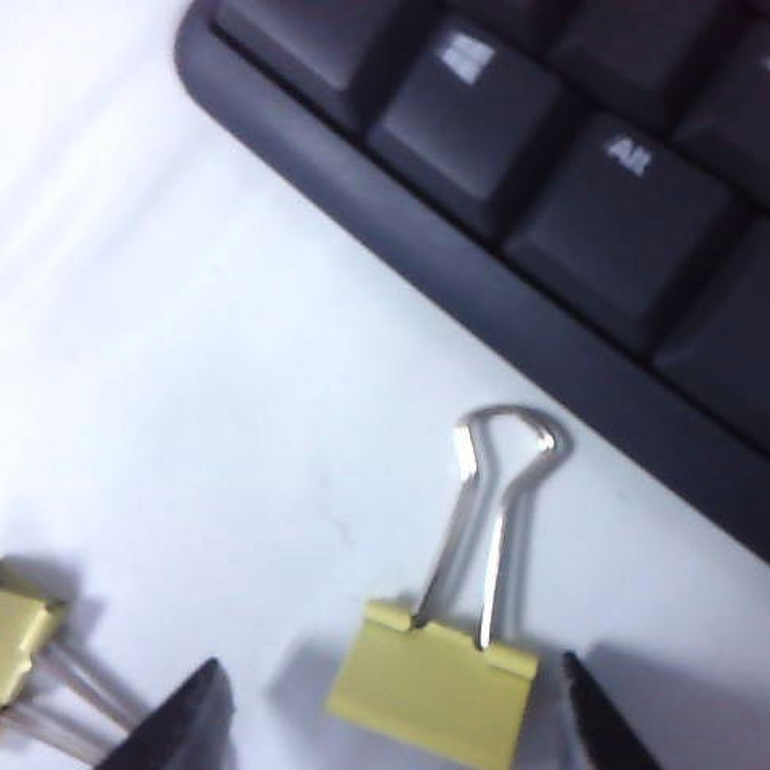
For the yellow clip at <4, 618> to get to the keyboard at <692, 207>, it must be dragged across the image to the right.
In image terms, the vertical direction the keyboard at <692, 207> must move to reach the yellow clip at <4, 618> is down.
